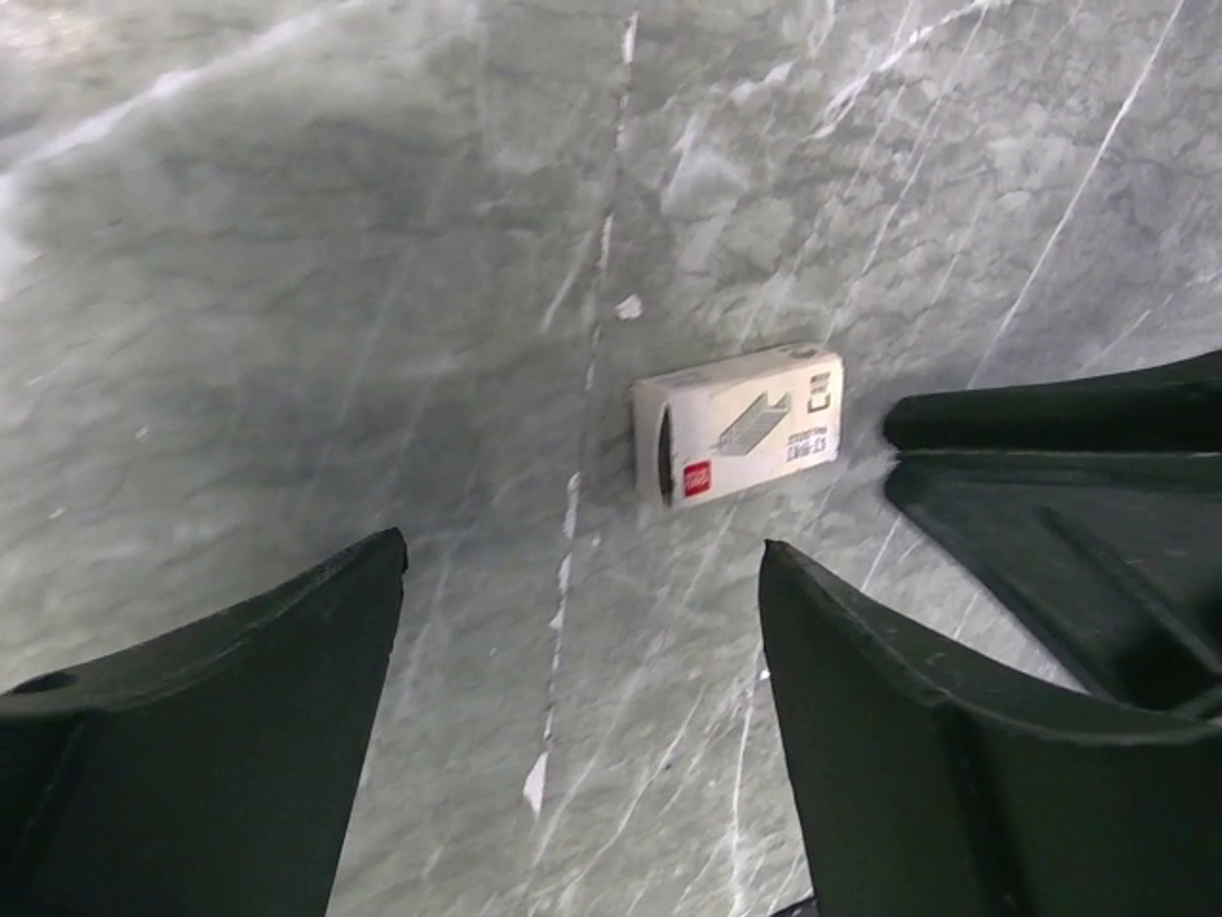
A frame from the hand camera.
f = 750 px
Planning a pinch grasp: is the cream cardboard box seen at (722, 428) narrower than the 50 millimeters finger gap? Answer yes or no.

yes

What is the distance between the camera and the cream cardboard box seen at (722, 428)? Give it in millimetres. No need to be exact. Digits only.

185

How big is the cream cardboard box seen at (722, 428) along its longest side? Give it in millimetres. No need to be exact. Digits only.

58

